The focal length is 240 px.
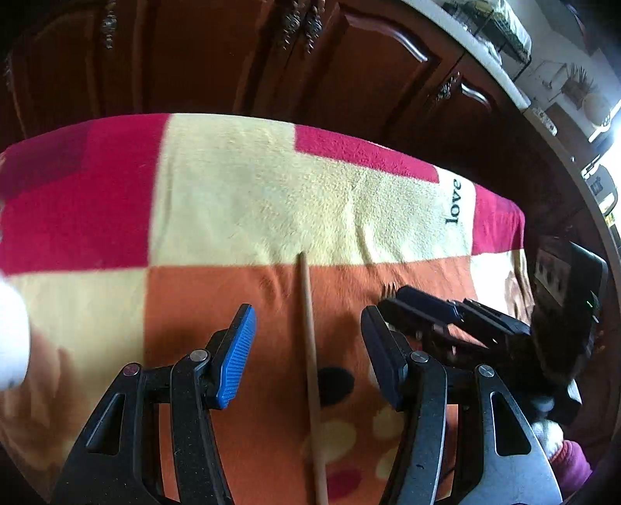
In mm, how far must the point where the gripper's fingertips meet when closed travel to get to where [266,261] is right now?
54

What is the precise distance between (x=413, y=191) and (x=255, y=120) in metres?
0.156

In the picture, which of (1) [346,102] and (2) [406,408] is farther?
(1) [346,102]

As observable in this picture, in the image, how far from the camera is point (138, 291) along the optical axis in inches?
4.96

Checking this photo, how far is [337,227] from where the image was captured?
189 mm

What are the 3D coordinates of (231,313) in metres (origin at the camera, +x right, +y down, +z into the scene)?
(-0.048, 0.038, 0.144)

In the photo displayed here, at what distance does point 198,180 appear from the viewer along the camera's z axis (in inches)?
5.59

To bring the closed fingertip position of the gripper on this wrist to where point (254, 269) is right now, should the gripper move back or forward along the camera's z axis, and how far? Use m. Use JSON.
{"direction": "forward", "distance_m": 0.031}

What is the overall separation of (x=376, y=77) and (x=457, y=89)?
0.267 m

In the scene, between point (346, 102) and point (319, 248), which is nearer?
point (319, 248)

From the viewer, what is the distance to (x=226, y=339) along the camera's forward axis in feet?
0.295

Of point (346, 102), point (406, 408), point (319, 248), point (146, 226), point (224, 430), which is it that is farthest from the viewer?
point (346, 102)

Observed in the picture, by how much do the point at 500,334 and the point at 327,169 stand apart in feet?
0.628

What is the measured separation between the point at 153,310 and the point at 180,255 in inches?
1.61

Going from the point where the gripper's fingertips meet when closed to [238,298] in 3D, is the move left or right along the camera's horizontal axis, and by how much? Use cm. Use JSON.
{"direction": "left", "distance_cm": 4.4}

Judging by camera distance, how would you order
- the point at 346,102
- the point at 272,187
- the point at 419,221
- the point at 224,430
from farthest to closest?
1. the point at 346,102
2. the point at 419,221
3. the point at 272,187
4. the point at 224,430

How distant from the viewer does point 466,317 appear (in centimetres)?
16.3

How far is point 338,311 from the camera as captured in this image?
0.171 metres

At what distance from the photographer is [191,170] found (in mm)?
139

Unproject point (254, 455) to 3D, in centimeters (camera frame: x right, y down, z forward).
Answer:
(-3.2, 12.5, 10.7)

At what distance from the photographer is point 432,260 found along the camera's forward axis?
9.09 inches

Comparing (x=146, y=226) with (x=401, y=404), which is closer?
(x=401, y=404)

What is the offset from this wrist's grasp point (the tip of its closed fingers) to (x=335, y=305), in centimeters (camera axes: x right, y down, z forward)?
(2.1, 0.3, 4.2)

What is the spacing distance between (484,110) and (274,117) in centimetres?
68.2

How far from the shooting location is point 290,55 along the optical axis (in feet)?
1.264

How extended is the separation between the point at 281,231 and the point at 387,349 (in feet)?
0.371

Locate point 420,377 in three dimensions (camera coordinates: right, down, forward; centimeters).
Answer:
(3.8, 4.1, 6.6)
